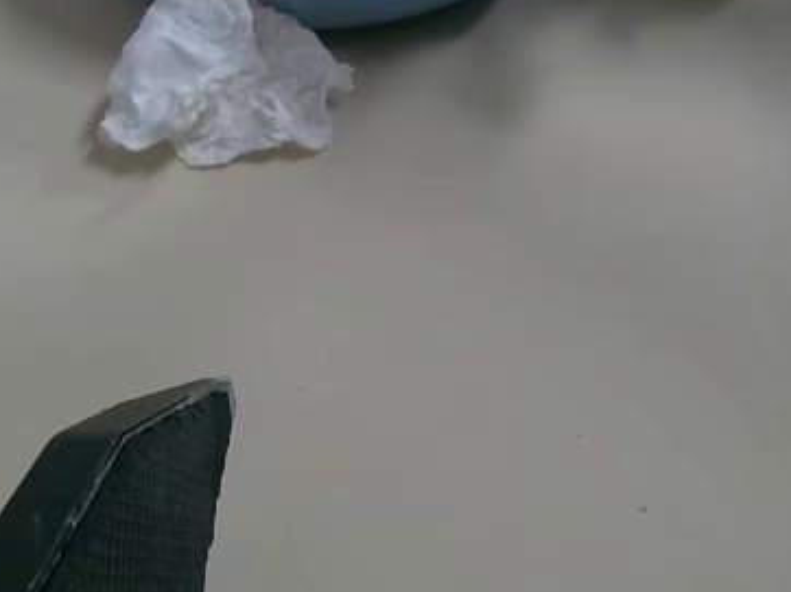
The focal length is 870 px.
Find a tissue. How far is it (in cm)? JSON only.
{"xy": [219, 77], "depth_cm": 26.1}
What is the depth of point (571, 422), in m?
0.199
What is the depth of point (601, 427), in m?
0.198
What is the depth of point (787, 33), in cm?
32.0
